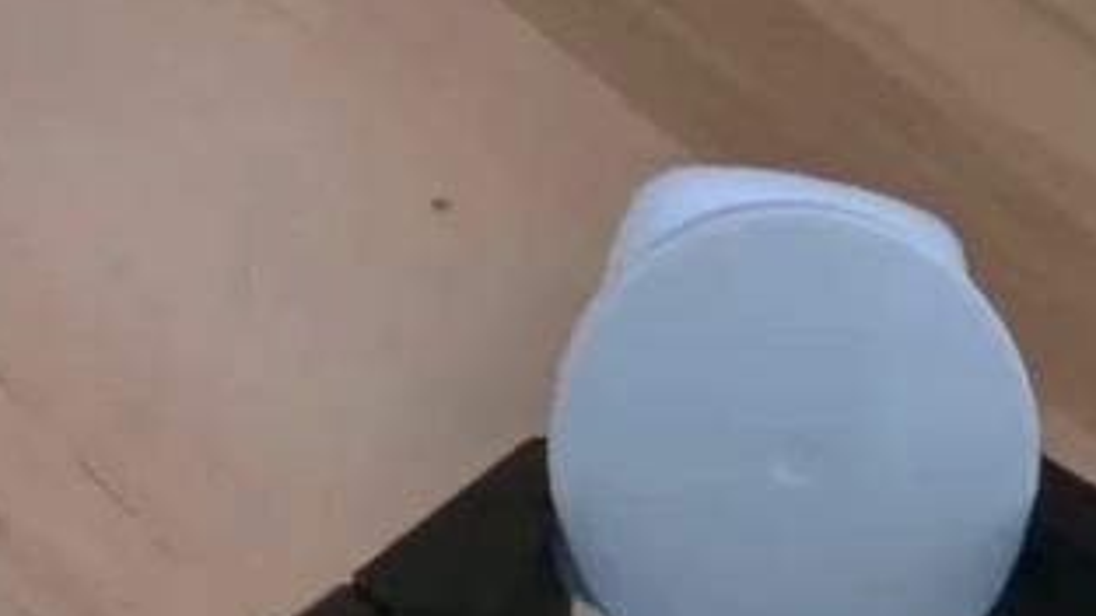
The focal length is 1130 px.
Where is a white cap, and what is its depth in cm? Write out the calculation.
Location: (796, 421)
Endpoints: (559, 394), (1031, 499)
Apparent size = √((1031 - 559)² + (499 - 394)²) = 484 px
True size ≈ 3.8 cm
Depth = focal length × true size / apparent size = 1130 × 3.8 / 484 = 8.9 cm
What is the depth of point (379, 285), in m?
0.17
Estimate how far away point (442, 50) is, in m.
0.17
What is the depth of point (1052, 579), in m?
0.09
